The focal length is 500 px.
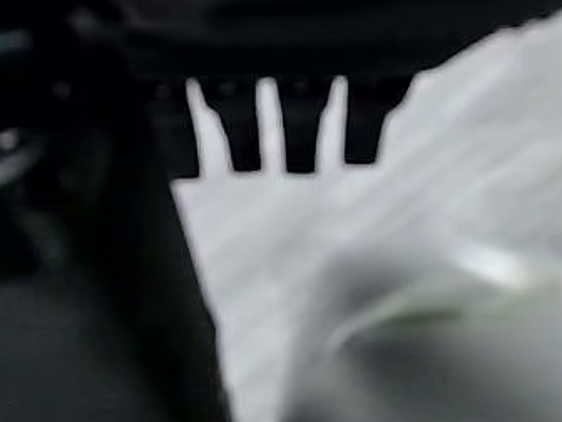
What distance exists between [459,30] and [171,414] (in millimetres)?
67

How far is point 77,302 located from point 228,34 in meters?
0.037

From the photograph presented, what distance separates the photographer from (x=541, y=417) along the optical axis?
0.134 m

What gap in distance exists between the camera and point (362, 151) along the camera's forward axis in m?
0.118

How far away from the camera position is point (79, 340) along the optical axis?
6.5 centimetres

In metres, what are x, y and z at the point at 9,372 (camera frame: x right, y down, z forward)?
(-0.033, 0.020, 0.065)

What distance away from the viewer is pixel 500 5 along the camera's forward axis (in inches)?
2.35

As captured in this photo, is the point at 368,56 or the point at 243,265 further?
the point at 243,265

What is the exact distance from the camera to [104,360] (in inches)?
2.67

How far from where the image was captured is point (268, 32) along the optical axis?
2.39 inches

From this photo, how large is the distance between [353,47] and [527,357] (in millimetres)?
134

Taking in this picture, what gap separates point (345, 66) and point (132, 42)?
0.093 ft

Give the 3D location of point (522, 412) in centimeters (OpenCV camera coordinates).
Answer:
(6.4, 5.3, 13.7)

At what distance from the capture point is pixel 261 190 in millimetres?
746

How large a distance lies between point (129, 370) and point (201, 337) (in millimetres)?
13

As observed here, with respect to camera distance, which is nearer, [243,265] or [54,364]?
[54,364]

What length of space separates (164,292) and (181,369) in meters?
0.013

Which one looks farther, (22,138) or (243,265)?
(243,265)

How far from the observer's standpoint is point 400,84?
0.100 meters

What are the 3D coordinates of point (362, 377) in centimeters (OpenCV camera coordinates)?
(2.6, 5.3, 16.7)

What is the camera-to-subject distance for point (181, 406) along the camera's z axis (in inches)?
3.07
